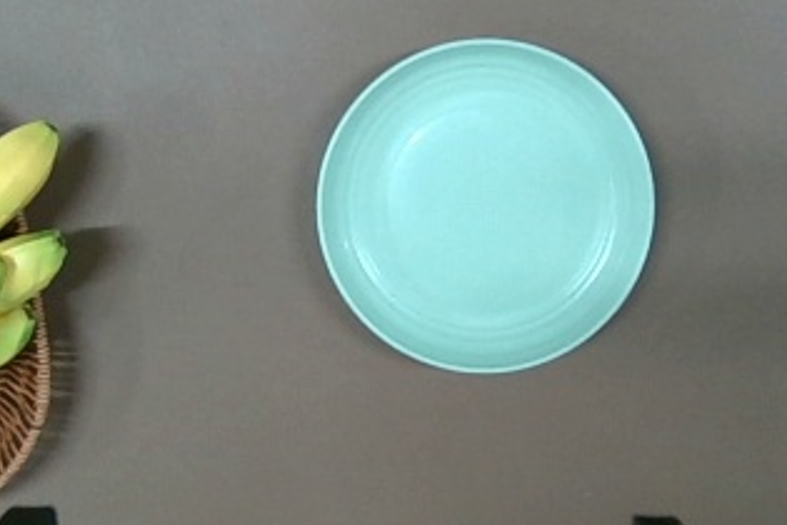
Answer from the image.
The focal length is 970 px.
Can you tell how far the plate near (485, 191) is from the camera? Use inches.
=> 23in.
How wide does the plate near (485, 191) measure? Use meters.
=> 0.20m.
